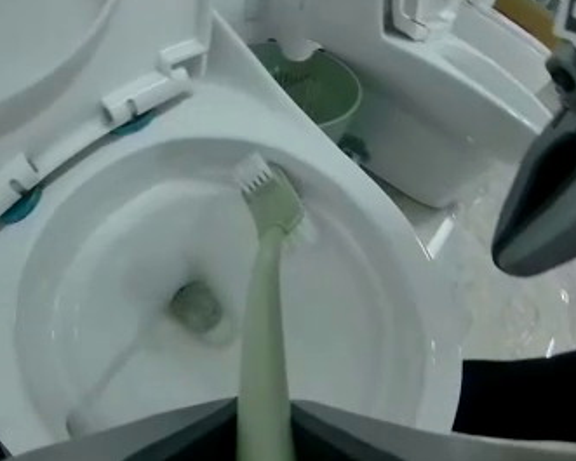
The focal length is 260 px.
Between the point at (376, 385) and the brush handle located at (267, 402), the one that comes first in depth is the brush handle located at (267, 402).
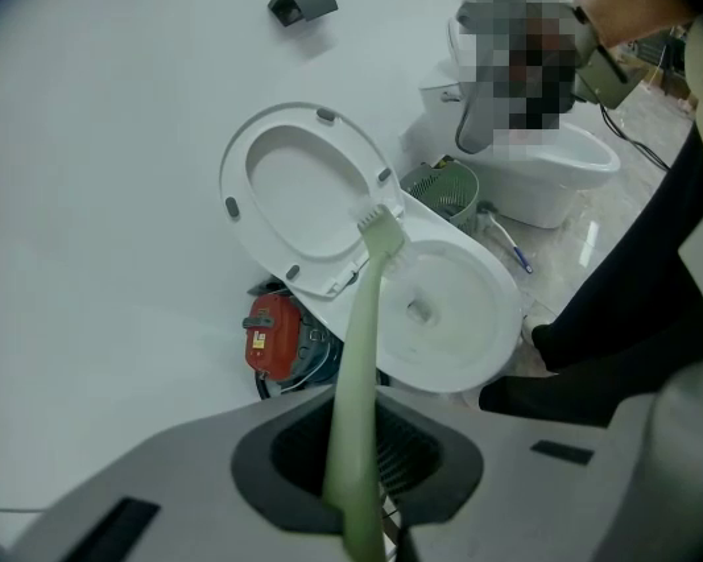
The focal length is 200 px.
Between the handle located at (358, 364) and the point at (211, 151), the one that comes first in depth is the handle located at (358, 364).
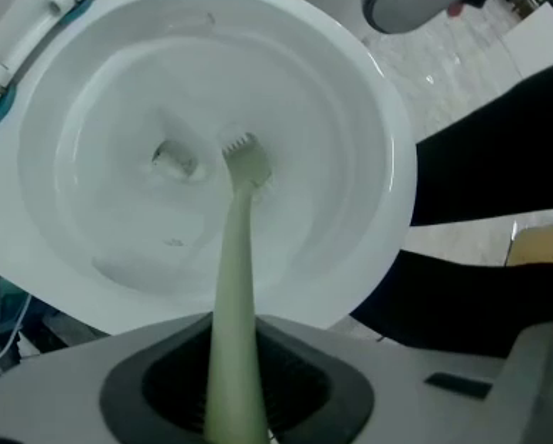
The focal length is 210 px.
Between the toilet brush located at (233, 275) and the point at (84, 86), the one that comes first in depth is the toilet brush located at (233, 275).
